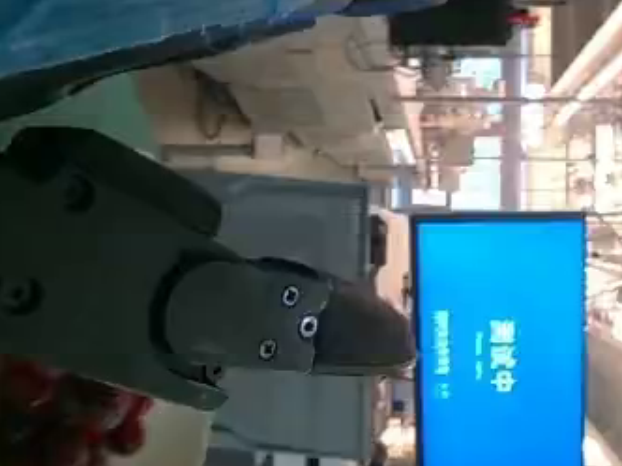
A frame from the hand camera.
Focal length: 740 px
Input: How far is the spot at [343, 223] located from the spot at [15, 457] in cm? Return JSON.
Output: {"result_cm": 80}
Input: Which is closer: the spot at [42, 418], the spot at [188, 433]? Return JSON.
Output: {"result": "spot at [42, 418]"}
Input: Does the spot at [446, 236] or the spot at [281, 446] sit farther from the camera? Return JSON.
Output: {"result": "spot at [446, 236]"}
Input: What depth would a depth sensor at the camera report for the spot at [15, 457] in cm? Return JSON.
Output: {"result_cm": 33}
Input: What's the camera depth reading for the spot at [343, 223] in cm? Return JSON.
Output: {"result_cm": 110}
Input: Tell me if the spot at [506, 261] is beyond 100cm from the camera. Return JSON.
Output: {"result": true}
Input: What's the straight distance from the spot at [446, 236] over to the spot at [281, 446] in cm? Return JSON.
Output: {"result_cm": 51}
